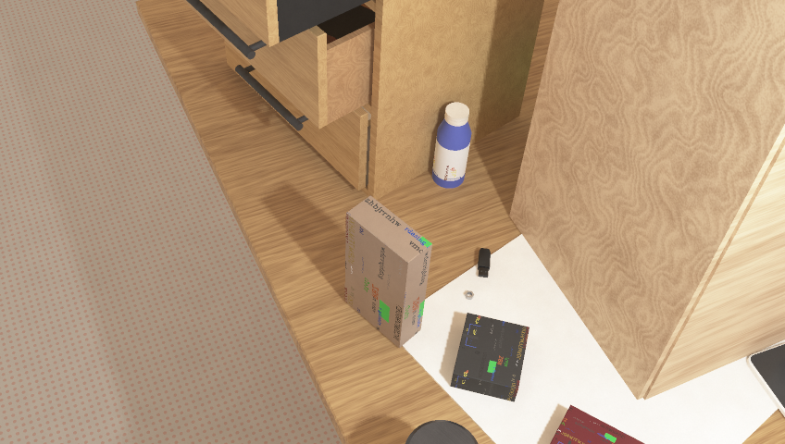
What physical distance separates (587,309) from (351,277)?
28.0 cm

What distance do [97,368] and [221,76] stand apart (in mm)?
951

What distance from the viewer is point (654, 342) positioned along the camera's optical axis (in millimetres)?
946

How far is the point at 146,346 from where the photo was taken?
2.043 meters

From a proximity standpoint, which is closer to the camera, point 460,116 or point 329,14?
point 329,14

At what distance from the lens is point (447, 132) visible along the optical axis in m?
1.141

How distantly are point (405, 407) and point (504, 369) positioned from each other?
0.118 m

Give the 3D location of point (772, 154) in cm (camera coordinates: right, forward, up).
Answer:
(30.0, 71.2, 5.3)

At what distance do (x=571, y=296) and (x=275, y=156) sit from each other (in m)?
0.441

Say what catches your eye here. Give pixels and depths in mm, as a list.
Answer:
- box [490, 357]: 1008 mm

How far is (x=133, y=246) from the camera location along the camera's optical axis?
2.221 metres

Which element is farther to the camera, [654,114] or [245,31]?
[245,31]

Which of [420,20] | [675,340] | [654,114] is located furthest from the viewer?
[420,20]

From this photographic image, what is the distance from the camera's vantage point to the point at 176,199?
91.47 inches

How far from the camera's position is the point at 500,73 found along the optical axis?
1194 millimetres

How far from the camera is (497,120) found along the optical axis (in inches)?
50.08

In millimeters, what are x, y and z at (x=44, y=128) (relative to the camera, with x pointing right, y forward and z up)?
(-948, 2462, 256)

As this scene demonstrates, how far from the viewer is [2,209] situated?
227.4cm
